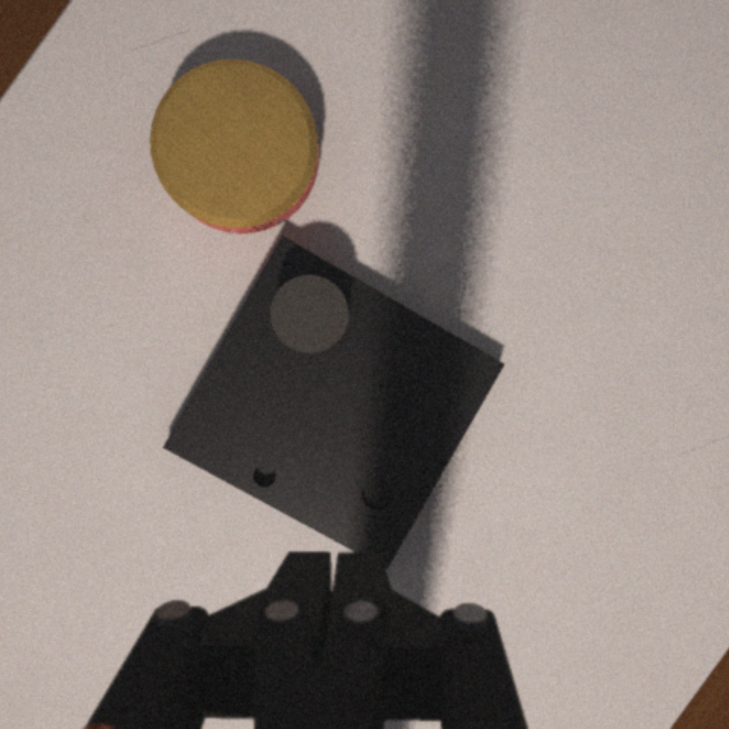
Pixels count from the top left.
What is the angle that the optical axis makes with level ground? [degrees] 86 deg.
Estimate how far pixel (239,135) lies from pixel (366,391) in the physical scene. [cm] 14.8cm.
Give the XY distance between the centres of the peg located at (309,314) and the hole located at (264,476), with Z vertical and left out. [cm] 9.2cm.
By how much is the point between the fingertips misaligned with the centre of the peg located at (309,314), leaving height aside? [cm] 4.9cm.
